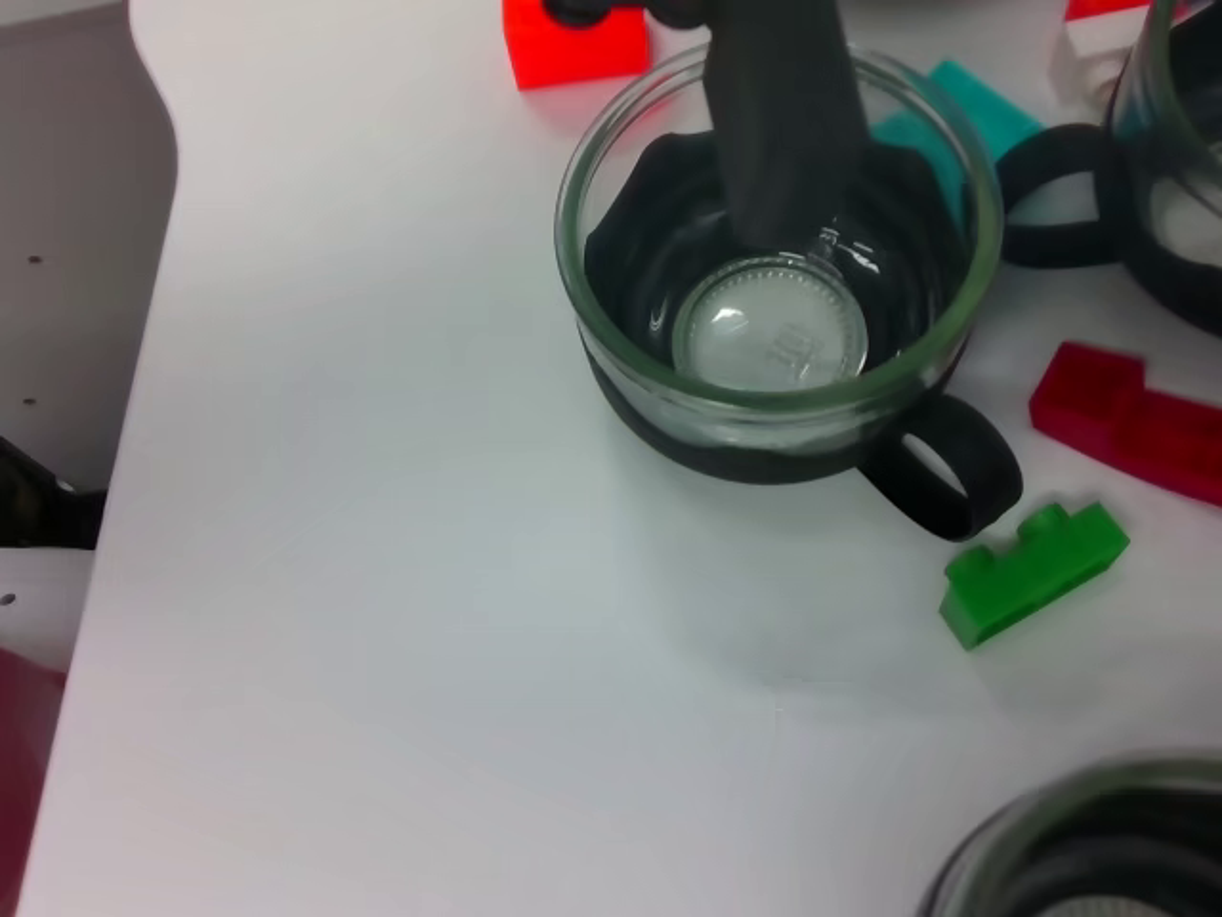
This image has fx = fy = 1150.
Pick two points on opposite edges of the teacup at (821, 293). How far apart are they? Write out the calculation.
Physical size ≈ 6.8 cm
Endpoints: (576, 310), (989, 283)
Size in the image = √((989 − 576)² + (310 − 283)²) = 414 px
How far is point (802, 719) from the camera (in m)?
0.21
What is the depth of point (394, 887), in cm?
21.0
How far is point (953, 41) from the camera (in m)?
0.27
